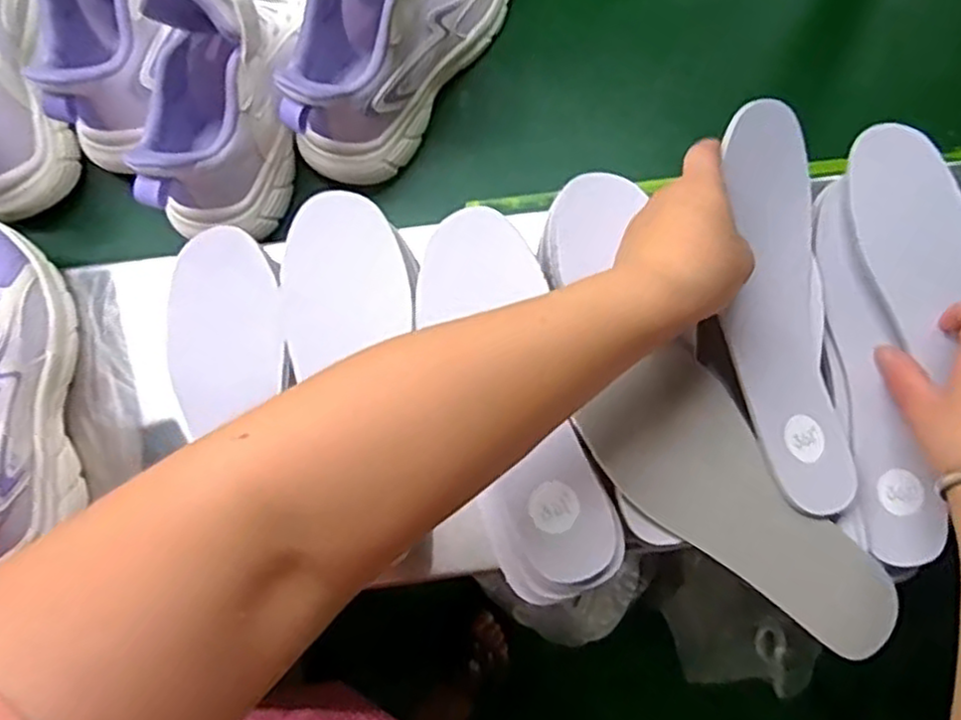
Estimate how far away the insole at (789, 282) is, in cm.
41.4
